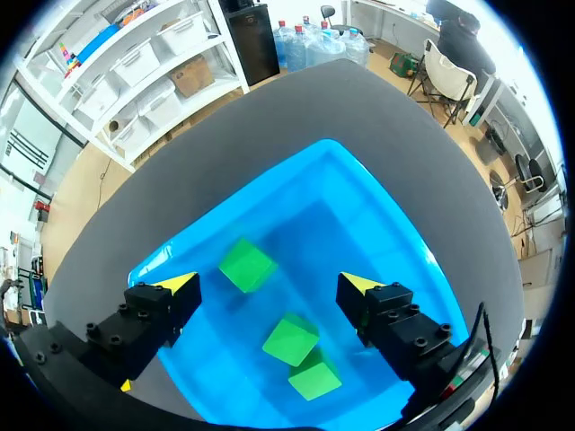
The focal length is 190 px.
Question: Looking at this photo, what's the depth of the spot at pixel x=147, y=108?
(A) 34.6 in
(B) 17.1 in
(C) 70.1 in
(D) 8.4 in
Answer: A

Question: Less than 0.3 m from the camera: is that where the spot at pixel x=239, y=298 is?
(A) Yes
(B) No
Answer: A

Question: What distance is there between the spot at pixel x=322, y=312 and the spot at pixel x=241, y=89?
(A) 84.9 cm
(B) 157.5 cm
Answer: B

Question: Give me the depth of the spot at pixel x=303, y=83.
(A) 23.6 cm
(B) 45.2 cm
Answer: A

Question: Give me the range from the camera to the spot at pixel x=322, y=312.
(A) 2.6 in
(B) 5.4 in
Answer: B

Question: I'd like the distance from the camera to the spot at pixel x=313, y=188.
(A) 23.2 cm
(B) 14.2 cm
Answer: B

